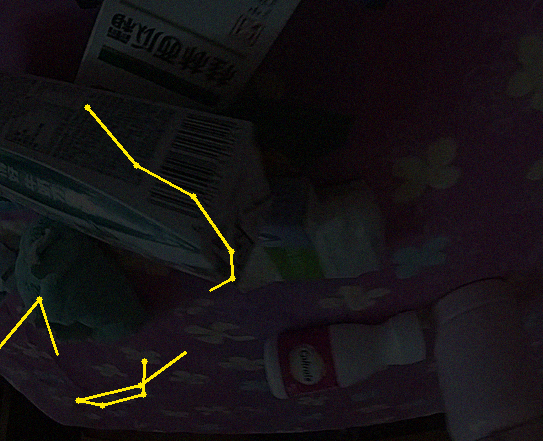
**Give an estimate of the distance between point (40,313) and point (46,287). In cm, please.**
2.2 cm

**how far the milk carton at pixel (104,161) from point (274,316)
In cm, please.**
22.5 cm

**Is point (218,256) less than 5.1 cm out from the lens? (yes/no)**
no

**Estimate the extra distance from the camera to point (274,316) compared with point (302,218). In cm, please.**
14.7 cm

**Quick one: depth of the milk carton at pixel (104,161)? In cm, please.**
10.3 cm

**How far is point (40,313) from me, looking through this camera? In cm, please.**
21.2 cm

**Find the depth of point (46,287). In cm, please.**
20.2 cm

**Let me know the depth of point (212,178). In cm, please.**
10.0 cm

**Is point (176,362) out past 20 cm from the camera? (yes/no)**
yes

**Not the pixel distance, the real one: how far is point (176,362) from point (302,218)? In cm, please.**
27.9 cm

